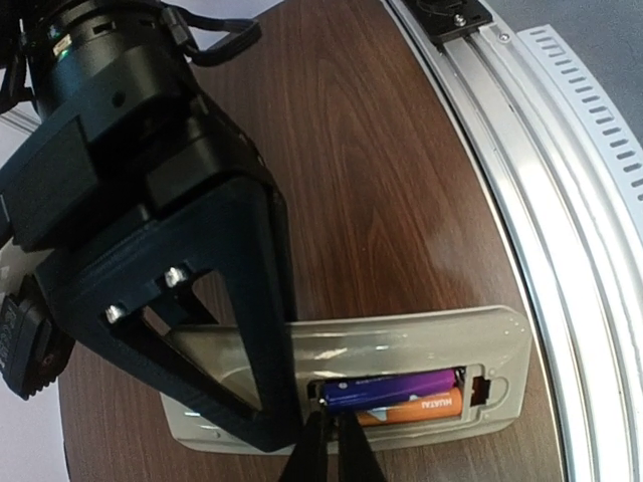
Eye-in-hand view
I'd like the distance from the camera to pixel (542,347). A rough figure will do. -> 7 inches
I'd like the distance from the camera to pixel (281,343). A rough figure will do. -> 3 inches
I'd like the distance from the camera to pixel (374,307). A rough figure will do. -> 9 inches
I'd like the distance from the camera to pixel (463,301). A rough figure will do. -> 8 inches
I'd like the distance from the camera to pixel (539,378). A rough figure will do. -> 7 inches
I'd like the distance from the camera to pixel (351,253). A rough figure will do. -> 10 inches
